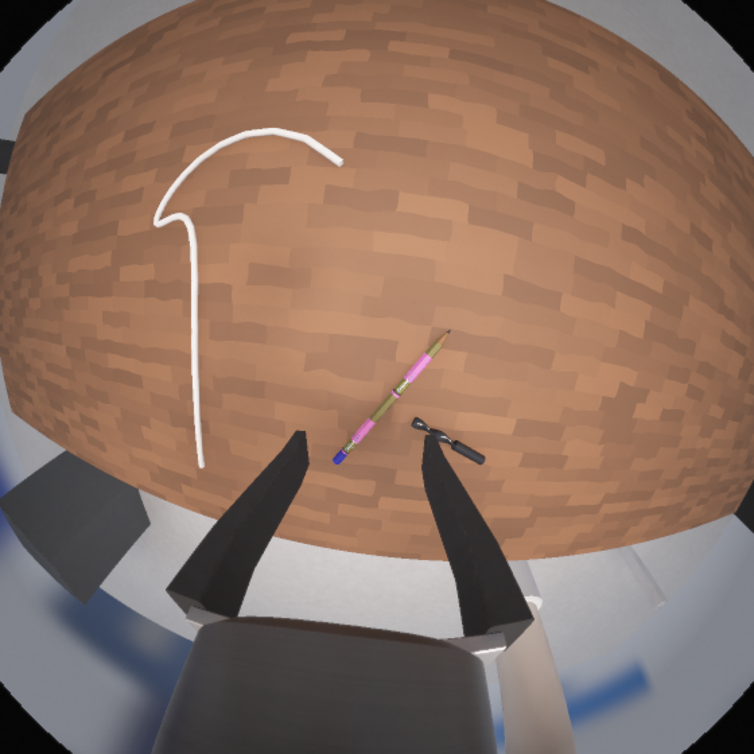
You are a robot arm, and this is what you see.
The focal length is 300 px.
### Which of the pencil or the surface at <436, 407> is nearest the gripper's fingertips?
the pencil

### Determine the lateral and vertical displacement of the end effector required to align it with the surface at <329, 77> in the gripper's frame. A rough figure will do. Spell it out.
left by three centimetres and up by twenty-seven centimetres

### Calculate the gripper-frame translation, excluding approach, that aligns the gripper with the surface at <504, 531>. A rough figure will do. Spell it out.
right by fourteen centimetres and down by fifteen centimetres

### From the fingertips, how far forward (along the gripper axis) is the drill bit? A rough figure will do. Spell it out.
six centimetres

